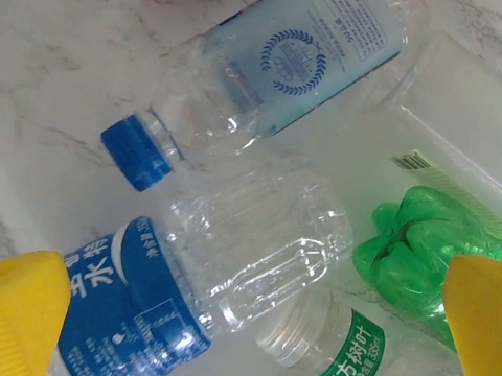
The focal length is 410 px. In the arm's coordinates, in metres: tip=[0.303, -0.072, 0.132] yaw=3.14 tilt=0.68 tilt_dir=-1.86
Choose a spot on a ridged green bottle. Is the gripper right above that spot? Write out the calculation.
Ridged green bottle: at (420, 248)
Spot straight below the gripper: (217, 245)
Offset right in the image: about 0.093 m
Offset up in the image: about -0.003 m
Image right, in the arm's axes = (cos(yaw), sin(yaw)) = (cos(3.14), sin(3.14)) = (-1.000, 0.002)
Image up, in the arm's axes = (-sin(yaw), cos(yaw)) = (-0.002, -1.000)
Move = offset right * image right + offset up * image up = 0.093 * (-1.000, 0.002) + (-0.003) * (-0.002, -1.000) = (-0.093, 0.003) m
Goal = tip + move = (0.303, -0.072) + (-0.093, 0.003) = (0.210, -0.069) m
Length of the move = sqrt((-0.093)^2 + 0.003^2) = 0.093 m
Lined up (within 0.02 m)? 0.093 >= 0.02, so no
